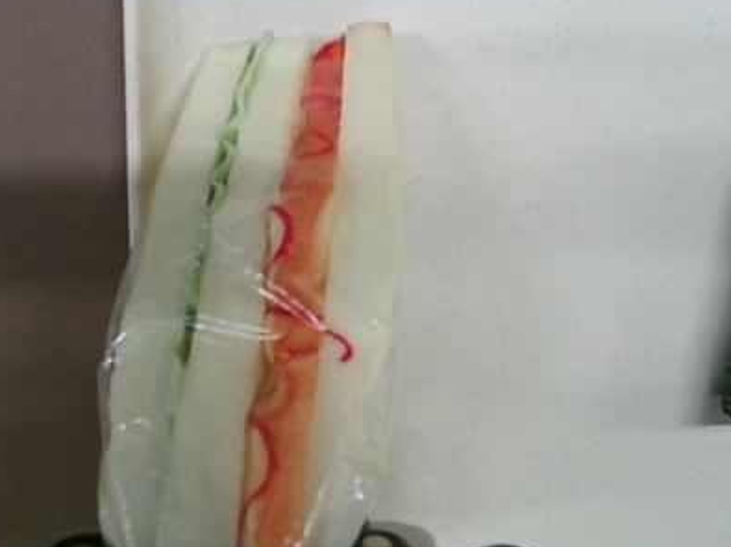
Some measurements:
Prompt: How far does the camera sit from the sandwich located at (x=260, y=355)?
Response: 4.5 inches

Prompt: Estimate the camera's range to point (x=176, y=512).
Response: 4.2 inches

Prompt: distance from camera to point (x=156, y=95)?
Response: 7.2 inches

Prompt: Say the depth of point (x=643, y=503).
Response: 9.1 inches

